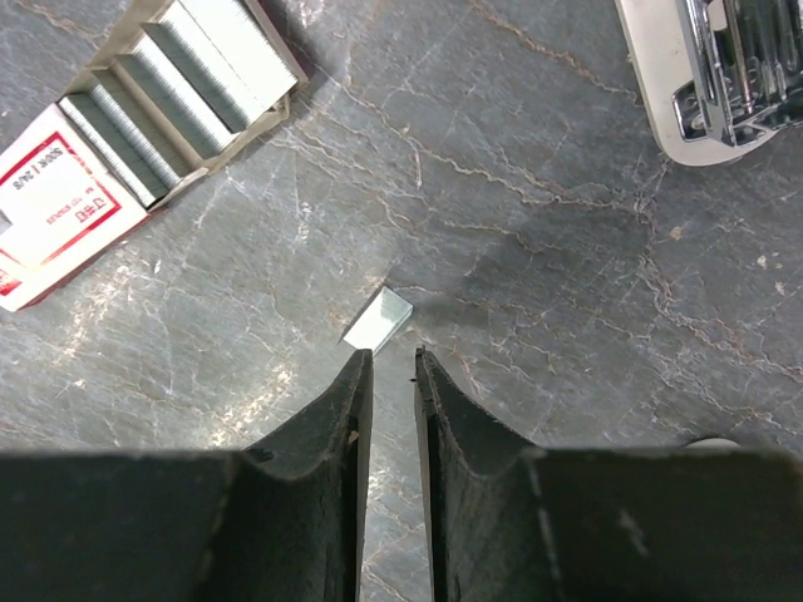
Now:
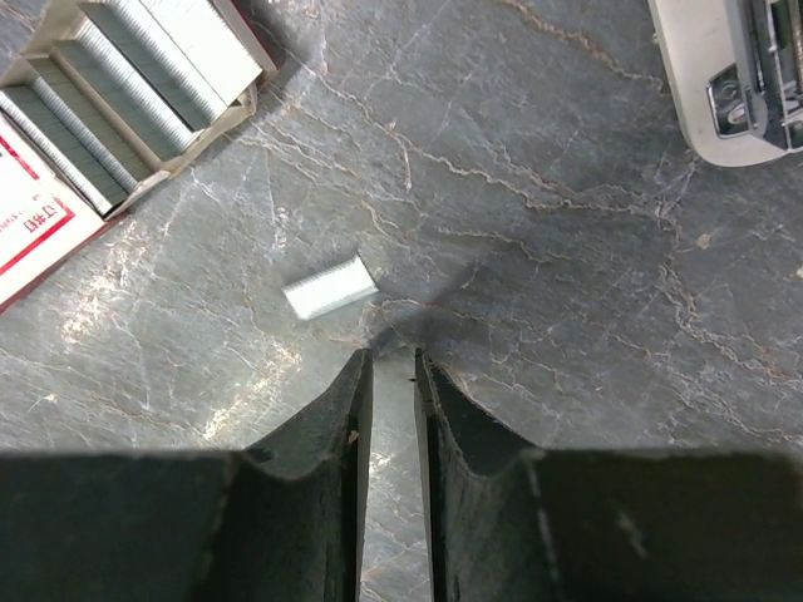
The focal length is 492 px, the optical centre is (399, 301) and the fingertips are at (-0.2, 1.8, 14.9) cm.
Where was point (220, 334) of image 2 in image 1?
[243, 320]
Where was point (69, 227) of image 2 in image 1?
[115, 218]
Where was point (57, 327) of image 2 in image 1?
[91, 315]
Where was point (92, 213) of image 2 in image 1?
[137, 206]
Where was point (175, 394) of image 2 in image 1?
[197, 378]
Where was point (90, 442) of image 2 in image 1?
[113, 426]
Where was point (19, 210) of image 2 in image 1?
[72, 201]
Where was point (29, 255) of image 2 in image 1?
[77, 243]
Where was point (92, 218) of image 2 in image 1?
[136, 210]
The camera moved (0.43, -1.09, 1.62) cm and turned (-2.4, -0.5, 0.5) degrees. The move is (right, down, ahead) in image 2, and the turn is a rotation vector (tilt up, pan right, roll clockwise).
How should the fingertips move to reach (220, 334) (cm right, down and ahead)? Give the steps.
Same point in image 1: (243, 320)
Lens distortion: small
Corrected for the turn = (243, 320) rotated by (2.4, 0.5, -0.5) degrees = (248, 301)
Parallax in y = 301 - 334 = -33 px
Pixels from centre = 301 - 301 = 0 px
Depth = (focal length * move down - pixels from centre * move ahead) / parallax = (492 * (-1.09) - 0 * 1.62) / (-33) = (-536.28 - 0) / (-33) = -536.28 / (-33) = 16.3 cm
Right of the camera = (x - centre x) * depth / focal length = (220 - 399) * 16.3 / 492 = -5.9 cm
Down from the camera = (y - centre y) * depth / focal length = (334 - 301) * 16.3 / 492 = 1.1 cm
Offset = (right, down, depth) - fingertips = (-5.9, 1.1, 16.3) - (-0.2, 1.8, 14.9) = (-5.7, -0.7, 1.4) cm
Between the fingers? no
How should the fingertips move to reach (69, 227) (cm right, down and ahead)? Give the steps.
Same point in image 1: (115, 218)
Lens distortion: small
Corrected for the turn = (115, 218) rotated by (2.4, 0.5, -0.5) degrees = (118, 200)
Parallax in x = 118 - 69 = 49 px
Pixels from centre = 118 - 399 = -281 px
Depth = (focal length * move right - pixels from centre * move ahead) / parallax = (492 * 0.43 - (-281) * 1.62) / 49 = (211.56 - (-455.22)) / 49 = 666.78 / 49 = 13.6 cm
Right of the camera = (x - centre x) * depth / focal length = (69 - 399) * 13.6 / 492 = -9.1 cm
Down from the camera = (y - centre y) * depth / focal length = (227 - 301) * 13.6 / 492 = -2.0 cm
Offset = (right, down, depth) - fingertips = (-9.1, -2.0, 13.6) - (-0.2, 1.8, 14.9) = (-8.9, -3.8, -1.3) cm
Between the fingers? no
